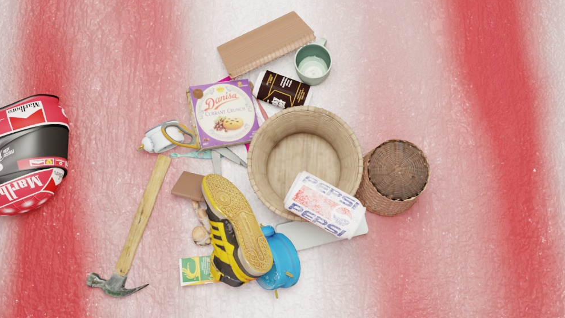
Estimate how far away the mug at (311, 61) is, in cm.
121.2
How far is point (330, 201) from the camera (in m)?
0.92
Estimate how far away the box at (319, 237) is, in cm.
115.7
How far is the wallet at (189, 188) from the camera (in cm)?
119.0
